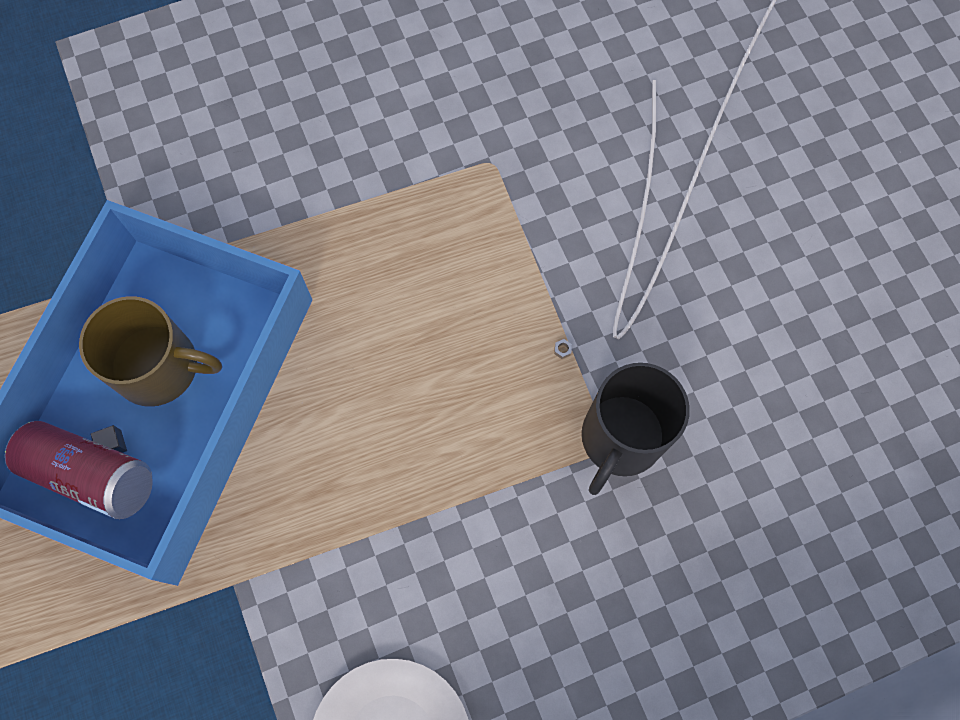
How far apart are the point at column 33, row 455 and the point at column 766, row 581 in real space, point to point?
A: 1118 millimetres
B: 670 millimetres
B
How far apart are the can at pixel column 79, row 469 and the mug at pixel column 634, row 420 in real space, point to point?
A: 271 millimetres
B: 503 millimetres
C: 146 millimetres
D: 936 millimetres
B
How far apart are the cube at pixel column 110, row 438 and the point at column 548, row 661 in real space, point to point?
A: 227 millimetres
B: 57 millimetres
C: 452 millimetres
D: 114 millimetres
C
How far apart are the point at column 471, row 311 and the point at column 256, row 275 in real space, point to point?
A: 453 millimetres
B: 47 millimetres
C: 213 millimetres
D: 100 millimetres
C
